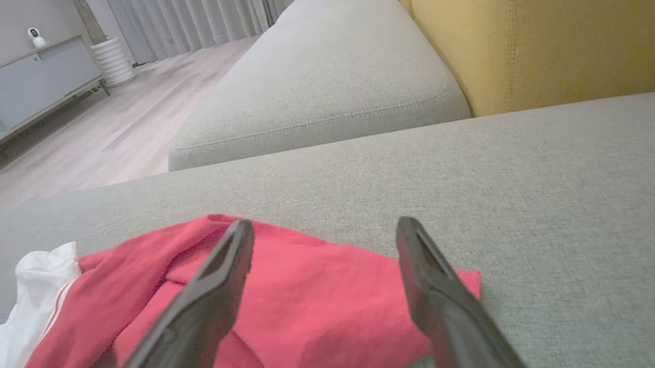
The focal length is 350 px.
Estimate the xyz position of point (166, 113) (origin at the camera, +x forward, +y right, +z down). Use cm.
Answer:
(207.4, -94.7, -41.2)

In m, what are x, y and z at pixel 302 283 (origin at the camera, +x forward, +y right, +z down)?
(0.190, -0.014, 0.054)

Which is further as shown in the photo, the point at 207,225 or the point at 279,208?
the point at 279,208

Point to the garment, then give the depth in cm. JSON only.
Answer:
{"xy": [319, 317], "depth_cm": 17.4}

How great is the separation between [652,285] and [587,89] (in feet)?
1.236

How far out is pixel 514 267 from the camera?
21.4cm

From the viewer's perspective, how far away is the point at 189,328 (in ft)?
0.233

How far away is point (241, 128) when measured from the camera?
0.635 metres

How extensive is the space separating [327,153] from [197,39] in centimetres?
388.3

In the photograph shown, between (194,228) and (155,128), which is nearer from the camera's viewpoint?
(194,228)

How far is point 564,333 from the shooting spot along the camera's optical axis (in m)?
0.176

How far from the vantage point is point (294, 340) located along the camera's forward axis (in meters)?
0.163

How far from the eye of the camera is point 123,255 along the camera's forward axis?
0.217 meters

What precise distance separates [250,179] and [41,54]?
9.271 ft

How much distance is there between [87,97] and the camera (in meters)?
3.077

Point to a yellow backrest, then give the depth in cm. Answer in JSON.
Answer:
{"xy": [578, 0], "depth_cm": 41.8}

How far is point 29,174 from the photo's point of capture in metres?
1.797

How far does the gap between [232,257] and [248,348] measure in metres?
0.109

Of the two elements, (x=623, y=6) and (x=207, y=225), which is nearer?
(x=207, y=225)
